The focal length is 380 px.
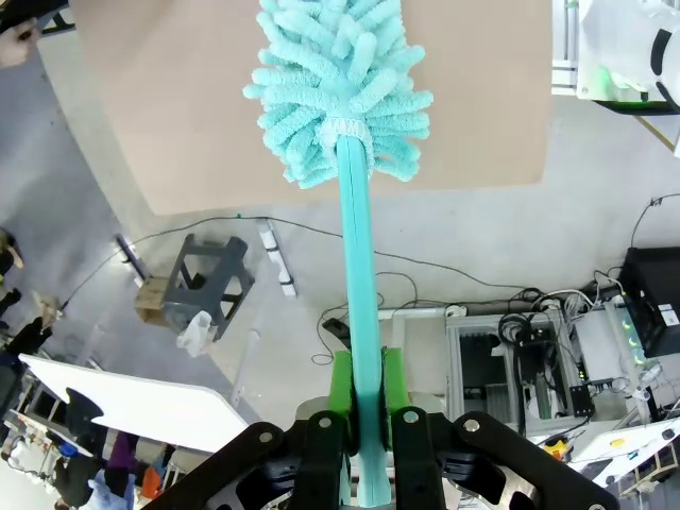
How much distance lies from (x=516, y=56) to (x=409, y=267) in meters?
1.497

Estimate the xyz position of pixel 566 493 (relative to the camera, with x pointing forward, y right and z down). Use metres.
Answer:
(0.071, 0.053, 0.054)

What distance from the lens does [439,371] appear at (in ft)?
7.819

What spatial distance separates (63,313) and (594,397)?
3.679m

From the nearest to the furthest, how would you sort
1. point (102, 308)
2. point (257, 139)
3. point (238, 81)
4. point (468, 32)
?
point (468, 32) → point (238, 81) → point (257, 139) → point (102, 308)

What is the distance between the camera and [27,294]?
7.965 ft

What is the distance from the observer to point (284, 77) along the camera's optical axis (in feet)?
0.424

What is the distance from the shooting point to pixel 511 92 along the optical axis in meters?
0.394

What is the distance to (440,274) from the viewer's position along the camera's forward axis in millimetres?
1849

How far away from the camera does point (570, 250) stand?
1.626 metres

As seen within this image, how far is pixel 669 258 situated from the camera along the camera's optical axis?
4.798 ft

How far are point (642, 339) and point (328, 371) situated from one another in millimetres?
1973

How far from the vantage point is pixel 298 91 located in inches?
5.02

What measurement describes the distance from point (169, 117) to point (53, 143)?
64.50 inches

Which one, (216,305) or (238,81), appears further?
(216,305)

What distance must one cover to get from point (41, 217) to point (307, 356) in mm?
1974

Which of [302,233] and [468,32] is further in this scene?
[302,233]

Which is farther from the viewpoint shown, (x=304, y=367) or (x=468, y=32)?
(x=304, y=367)

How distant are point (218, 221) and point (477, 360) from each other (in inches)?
57.10

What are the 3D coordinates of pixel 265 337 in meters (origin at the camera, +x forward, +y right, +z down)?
(2.441, -0.540, 0.433)

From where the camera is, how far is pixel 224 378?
290.6 centimetres

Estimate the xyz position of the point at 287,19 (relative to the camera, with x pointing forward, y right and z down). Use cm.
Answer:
(12.3, -2.3, -9.5)

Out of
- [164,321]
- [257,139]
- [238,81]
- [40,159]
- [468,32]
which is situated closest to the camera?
[468,32]
